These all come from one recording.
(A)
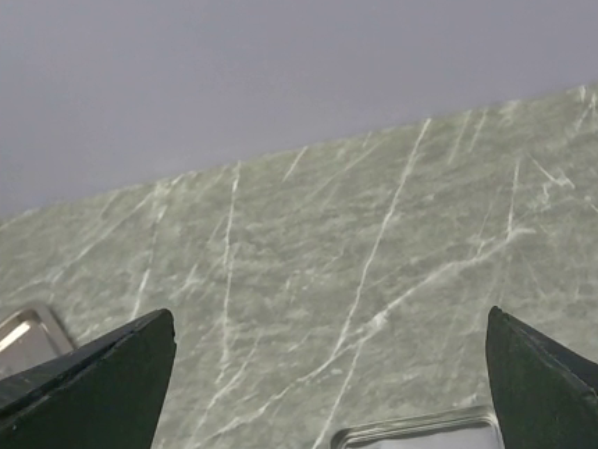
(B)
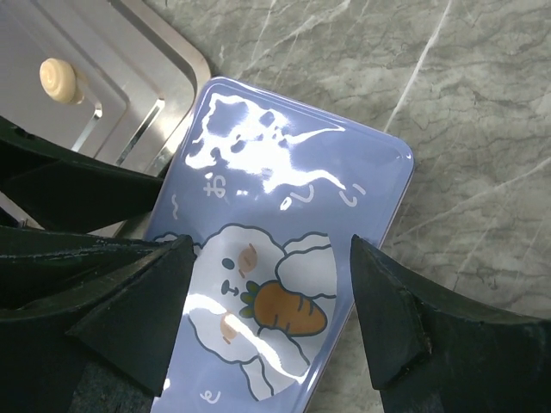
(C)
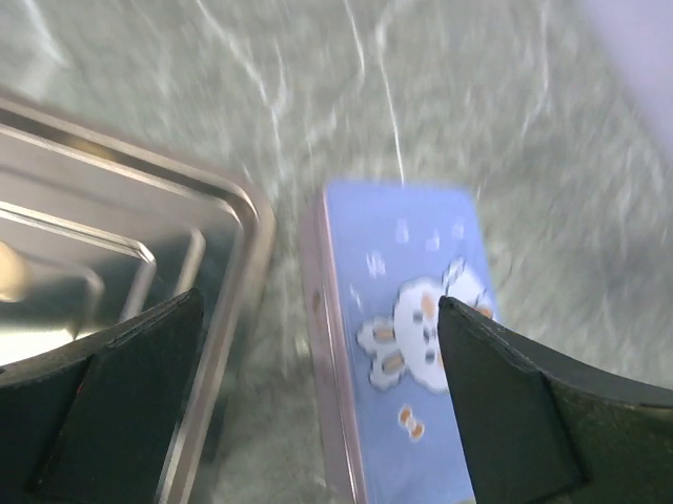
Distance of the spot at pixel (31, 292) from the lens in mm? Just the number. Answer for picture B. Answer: 143
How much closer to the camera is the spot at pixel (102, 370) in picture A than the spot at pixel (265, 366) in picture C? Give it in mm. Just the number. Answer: 144
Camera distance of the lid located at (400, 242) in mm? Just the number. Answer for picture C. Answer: 258
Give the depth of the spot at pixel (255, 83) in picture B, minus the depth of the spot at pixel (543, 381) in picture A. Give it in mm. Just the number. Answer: 132
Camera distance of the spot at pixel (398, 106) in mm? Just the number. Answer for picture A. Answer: 617
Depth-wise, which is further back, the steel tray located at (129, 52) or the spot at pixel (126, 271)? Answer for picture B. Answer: steel tray located at (129, 52)
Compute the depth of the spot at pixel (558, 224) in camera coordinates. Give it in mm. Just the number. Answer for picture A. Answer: 439
